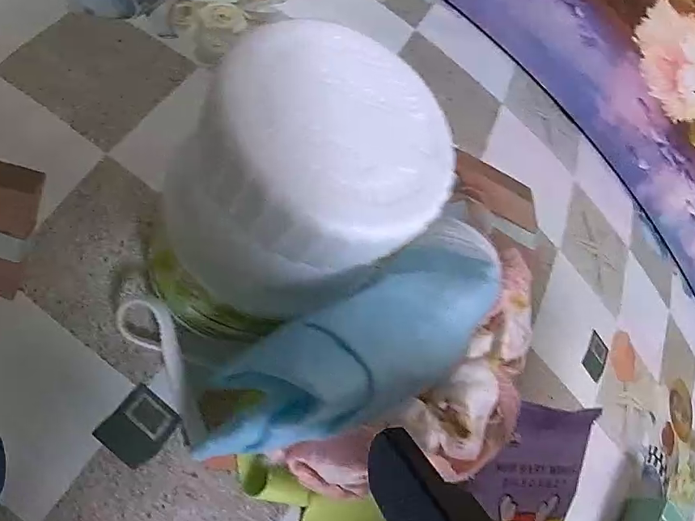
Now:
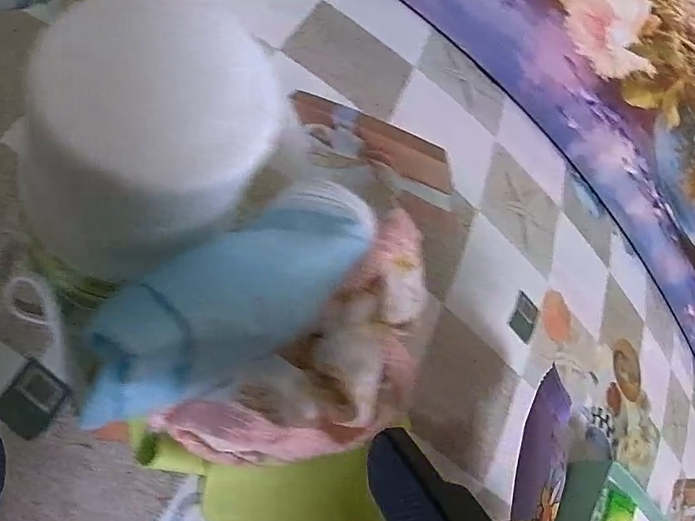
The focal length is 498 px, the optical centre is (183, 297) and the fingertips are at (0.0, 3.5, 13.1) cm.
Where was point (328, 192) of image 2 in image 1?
[460, 233]
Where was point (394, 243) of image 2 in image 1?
[512, 282]
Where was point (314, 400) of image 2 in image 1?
[433, 433]
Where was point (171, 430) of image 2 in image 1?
[289, 463]
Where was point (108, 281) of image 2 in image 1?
[251, 314]
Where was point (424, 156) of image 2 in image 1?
[512, 194]
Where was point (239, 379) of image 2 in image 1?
[381, 416]
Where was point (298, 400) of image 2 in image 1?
[419, 432]
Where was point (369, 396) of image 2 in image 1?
[480, 430]
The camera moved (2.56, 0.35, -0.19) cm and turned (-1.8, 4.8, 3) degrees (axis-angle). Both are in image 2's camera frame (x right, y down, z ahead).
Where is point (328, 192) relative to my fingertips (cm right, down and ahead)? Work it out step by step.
In image 1: (460, 233)
Lens distortion: too large to triangulate
Estimated depth ~ 11.9 cm
Right of the camera ~ 3.6 cm
Down from the camera ~ -2.6 cm
Offset = (right, down, depth) - fingertips = (3.6, -2.6, 11.9) - (0.0, 3.5, 13.1) = (3.6, -6.1, -1.2) cm
Between the fingers? no
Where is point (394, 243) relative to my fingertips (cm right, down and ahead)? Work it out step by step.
In image 1: (512, 282)
Lens distortion: too large to triangulate
Estimated depth ~ 12.9 cm
Right of the camera ~ 5.9 cm
Down from the camera ~ -1.5 cm
Offset = (right, down, depth) - fingertips = (5.9, -1.5, 12.9) - (0.0, 3.5, 13.1) = (5.9, -5.0, -0.2) cm
Between the fingers? no
